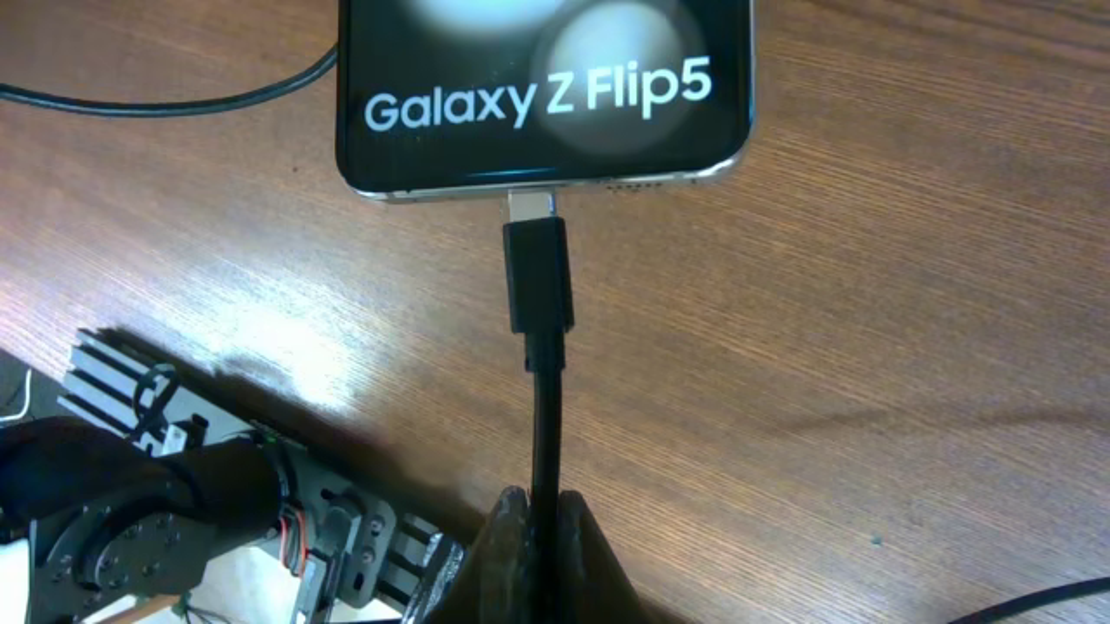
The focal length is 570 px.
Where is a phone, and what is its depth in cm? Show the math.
Pixel: (510, 94)
Opposite edges: (339, 100), (753, 100)
Size in pixels = 753 − 339 = 414 px
True size ≈ 6.2 cm
Distance = focal length × true size / size in pixels = 570 × 6.2 / 414 = 8.5 cm
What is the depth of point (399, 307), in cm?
35.2
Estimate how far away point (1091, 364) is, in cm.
24.4
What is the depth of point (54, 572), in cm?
21.3
